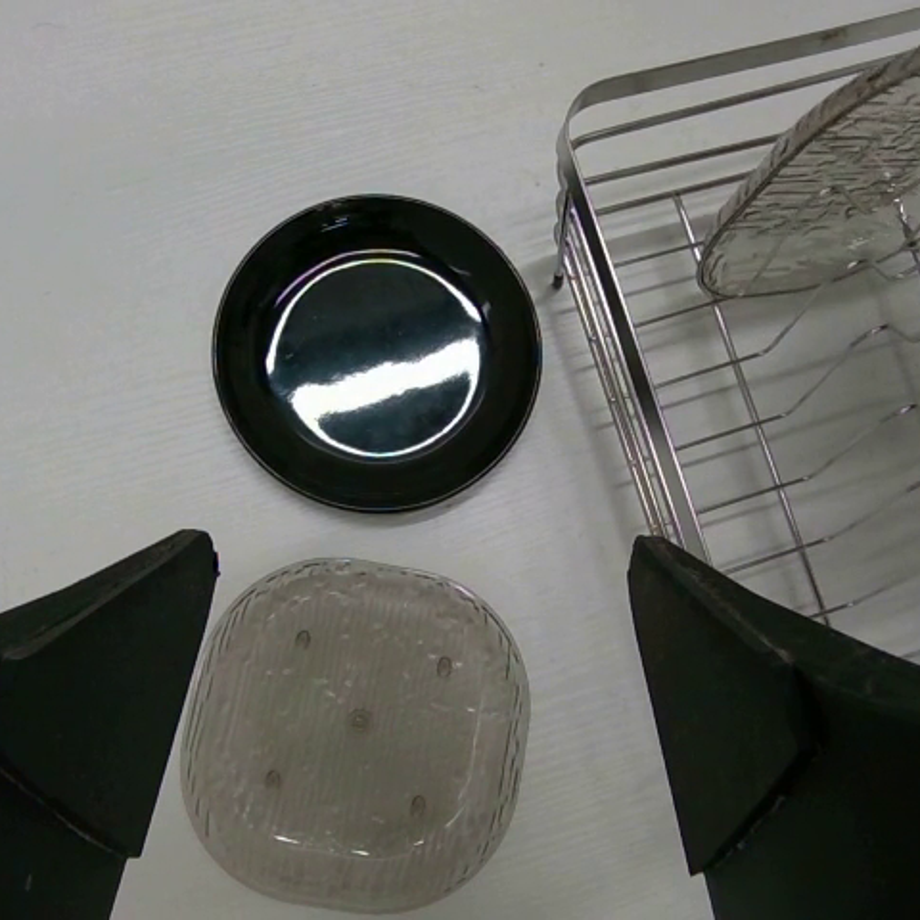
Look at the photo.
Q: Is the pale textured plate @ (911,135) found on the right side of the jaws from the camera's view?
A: yep
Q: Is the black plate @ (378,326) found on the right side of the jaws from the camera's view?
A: nope
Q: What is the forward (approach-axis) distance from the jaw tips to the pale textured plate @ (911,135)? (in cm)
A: 19.2 cm
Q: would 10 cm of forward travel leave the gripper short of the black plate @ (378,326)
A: yep
